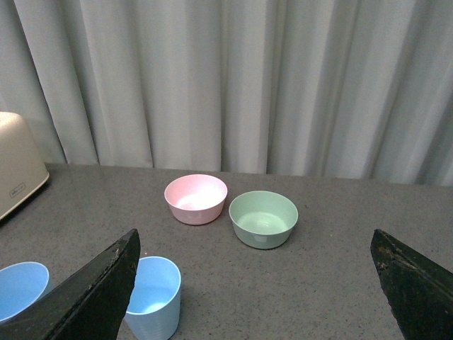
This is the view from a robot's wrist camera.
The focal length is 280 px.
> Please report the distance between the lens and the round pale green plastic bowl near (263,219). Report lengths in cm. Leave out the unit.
53.2
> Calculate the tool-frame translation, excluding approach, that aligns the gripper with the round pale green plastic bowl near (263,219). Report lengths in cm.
right: 6.0 and down: 27.1
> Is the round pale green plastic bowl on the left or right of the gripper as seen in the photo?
right
